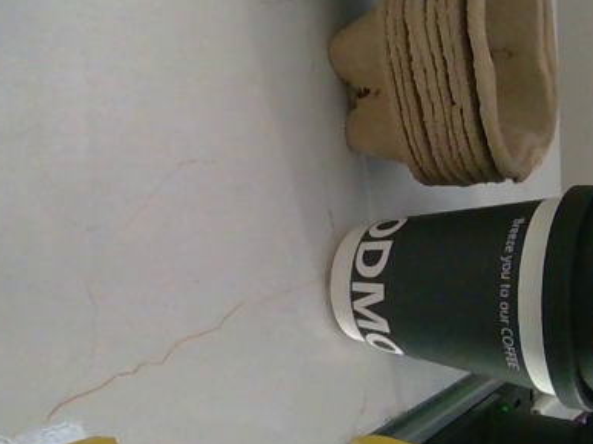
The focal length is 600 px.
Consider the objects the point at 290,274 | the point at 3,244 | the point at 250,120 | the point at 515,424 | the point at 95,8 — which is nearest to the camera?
the point at 3,244

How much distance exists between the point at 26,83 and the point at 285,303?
15.0 centimetres

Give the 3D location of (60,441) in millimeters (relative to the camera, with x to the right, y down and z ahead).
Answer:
(-75, 70, 181)

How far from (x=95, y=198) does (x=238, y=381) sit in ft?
0.33

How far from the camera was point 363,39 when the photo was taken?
0.29 metres

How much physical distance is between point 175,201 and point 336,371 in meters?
0.14

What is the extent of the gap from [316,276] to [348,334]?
0.04m

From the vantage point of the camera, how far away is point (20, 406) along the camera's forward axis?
170 mm

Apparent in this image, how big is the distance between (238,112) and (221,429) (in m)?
0.13

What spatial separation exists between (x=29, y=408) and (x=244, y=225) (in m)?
0.12

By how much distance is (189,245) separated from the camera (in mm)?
229

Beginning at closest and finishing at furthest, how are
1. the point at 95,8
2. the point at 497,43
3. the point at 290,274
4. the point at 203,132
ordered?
the point at 95,8 < the point at 203,132 < the point at 290,274 < the point at 497,43

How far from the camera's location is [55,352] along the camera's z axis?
181 millimetres

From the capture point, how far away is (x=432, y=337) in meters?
0.26

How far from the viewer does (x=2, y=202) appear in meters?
0.17

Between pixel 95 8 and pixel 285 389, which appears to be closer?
pixel 95 8

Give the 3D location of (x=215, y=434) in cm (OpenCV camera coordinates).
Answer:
(-3.3, 8.5, 23.7)

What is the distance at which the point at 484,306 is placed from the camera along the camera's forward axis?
0.778 ft

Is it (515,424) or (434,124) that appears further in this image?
(515,424)

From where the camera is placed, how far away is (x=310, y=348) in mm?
292

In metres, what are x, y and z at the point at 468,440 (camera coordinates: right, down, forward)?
(0.120, 0.154, 0.433)

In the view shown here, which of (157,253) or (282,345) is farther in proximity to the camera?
(282,345)

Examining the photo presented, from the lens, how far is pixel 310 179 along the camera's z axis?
0.29 meters
